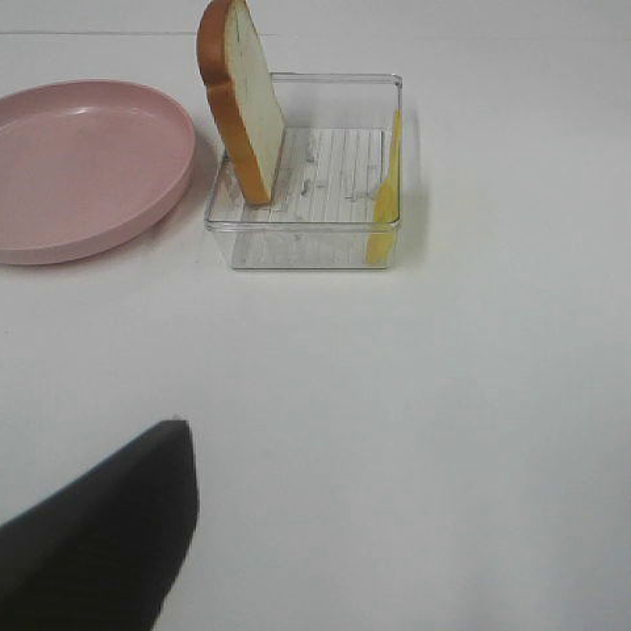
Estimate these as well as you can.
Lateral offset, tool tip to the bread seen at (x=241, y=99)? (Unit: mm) 111 millimetres to the left, roughly.
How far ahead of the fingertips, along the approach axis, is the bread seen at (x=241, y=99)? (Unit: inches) Approximately 14.6 inches.
